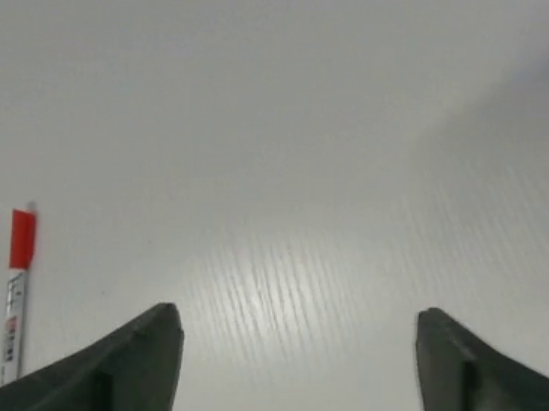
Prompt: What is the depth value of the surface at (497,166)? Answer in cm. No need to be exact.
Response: 24 centimeters

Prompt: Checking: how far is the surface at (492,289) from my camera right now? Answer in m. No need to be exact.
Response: 0.24 meters

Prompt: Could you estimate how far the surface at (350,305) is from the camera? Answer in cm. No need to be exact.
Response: 27 centimeters

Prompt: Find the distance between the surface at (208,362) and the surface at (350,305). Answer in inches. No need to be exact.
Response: 4 inches

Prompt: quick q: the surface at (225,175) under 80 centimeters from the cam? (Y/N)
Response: Y

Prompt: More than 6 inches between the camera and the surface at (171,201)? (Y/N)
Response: Y

